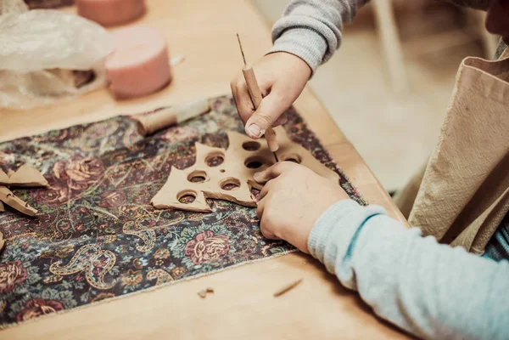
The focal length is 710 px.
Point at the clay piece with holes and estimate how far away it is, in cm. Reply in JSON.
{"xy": [229, 173], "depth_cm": 67.1}
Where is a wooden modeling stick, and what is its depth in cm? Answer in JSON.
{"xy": [257, 99], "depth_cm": 64.6}
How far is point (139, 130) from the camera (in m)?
0.733
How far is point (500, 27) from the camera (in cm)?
58.3
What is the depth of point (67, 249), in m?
0.609
